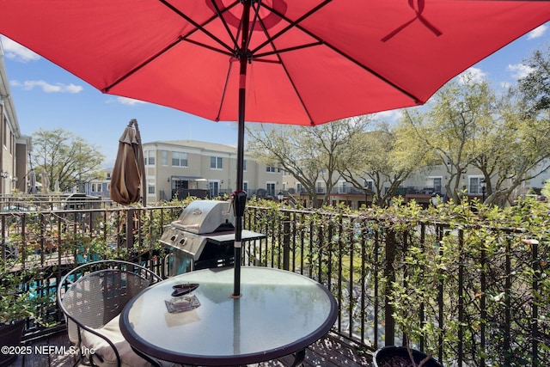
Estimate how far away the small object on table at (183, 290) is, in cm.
182.4
